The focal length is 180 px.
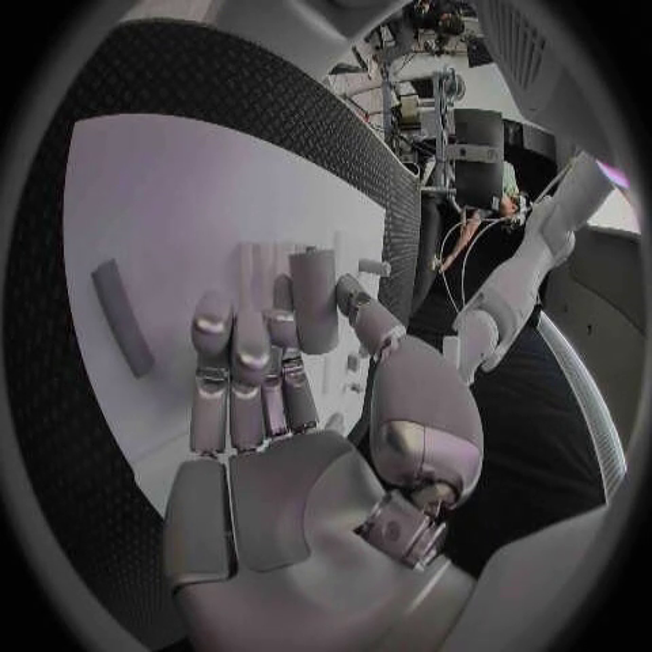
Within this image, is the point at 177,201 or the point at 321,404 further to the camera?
the point at 321,404

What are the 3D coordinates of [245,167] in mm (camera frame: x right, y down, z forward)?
(-54, -89, 105)

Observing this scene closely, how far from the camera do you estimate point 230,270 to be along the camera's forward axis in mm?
116

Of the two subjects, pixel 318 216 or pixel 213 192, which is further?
pixel 318 216

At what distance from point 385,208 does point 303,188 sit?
21.7cm

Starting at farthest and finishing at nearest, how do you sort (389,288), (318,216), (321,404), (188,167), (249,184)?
(389,288) → (321,404) → (318,216) → (249,184) → (188,167)

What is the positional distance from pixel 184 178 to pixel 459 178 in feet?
4.599

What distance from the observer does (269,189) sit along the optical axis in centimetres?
12.4

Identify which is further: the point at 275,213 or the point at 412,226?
the point at 412,226

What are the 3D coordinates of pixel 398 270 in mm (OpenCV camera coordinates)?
(196, -109, 431)

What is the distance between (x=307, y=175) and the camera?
0.489ft

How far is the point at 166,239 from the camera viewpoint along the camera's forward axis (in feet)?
0.258

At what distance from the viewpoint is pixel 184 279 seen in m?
0.092

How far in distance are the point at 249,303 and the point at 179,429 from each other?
9.6 centimetres

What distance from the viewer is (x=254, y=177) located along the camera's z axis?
0.112m

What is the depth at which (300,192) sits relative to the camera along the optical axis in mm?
148

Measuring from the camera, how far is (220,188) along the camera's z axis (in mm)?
96

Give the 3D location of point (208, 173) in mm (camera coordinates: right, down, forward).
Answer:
(-72, -77, 87)

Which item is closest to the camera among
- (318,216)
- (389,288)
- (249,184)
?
(249,184)

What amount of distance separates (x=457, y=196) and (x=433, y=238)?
38.1 cm

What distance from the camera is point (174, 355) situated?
95 millimetres

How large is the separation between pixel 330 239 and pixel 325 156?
7.4cm

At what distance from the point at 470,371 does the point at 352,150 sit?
349 mm
